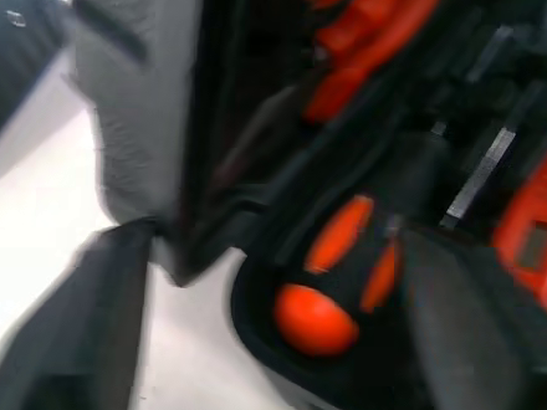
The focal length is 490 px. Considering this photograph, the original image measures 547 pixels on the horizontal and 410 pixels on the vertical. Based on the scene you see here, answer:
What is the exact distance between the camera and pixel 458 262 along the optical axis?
8.2 cm

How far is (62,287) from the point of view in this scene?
7.2cm

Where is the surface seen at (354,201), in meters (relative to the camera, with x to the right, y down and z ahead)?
(0.024, -0.001, 0.149)

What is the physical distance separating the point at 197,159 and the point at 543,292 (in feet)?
0.28

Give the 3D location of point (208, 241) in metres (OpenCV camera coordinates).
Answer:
(-0.017, 0.009, 0.125)

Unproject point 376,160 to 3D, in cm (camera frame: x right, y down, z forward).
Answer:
(3.2, -1.4, 16.1)

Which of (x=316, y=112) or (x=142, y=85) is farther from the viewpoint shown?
(x=316, y=112)

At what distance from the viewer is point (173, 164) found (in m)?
0.09

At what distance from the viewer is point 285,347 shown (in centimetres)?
12.6

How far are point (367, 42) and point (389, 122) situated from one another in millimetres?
32

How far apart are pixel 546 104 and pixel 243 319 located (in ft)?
0.40

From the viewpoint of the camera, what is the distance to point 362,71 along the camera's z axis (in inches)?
6.99

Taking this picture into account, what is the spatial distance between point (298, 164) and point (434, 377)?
0.08 metres

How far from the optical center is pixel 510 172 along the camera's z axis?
6.01 inches

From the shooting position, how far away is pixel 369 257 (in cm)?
13.5

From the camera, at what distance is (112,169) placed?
0.346 feet

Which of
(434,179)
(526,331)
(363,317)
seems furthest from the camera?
(434,179)

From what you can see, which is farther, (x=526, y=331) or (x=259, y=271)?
(x=259, y=271)

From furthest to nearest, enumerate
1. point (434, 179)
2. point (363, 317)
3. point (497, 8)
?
1. point (497, 8)
2. point (434, 179)
3. point (363, 317)

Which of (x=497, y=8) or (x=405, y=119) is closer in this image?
(x=405, y=119)

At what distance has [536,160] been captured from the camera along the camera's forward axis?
0.496 feet

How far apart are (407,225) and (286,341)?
1.72 inches
